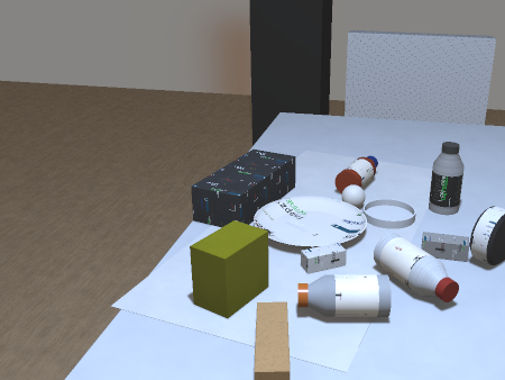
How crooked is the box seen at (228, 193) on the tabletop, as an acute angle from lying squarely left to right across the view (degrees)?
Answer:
About 61 deg
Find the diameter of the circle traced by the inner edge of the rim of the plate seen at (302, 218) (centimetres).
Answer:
About 18.4 centimetres
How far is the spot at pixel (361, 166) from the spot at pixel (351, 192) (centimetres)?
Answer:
About 10.5 centimetres
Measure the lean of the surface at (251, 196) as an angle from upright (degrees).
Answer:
About 1 deg
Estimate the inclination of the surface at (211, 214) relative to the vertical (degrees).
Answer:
About 0 deg
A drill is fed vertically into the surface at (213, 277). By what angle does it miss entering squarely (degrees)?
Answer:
About 90 deg
